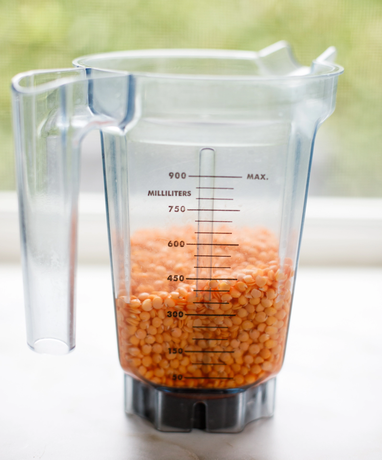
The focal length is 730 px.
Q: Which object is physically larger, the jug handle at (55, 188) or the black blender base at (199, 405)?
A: Comparing the real dimensions of the black blender base at (199, 405) and the jug handle at (55, 188), the bigger is the jug handle.
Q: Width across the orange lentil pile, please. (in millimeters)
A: The estimated width of the orange lentil pile is 102 mm.
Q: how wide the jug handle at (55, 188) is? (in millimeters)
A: The real width of the jug handle at (55, 188) is roughly 33 mm.
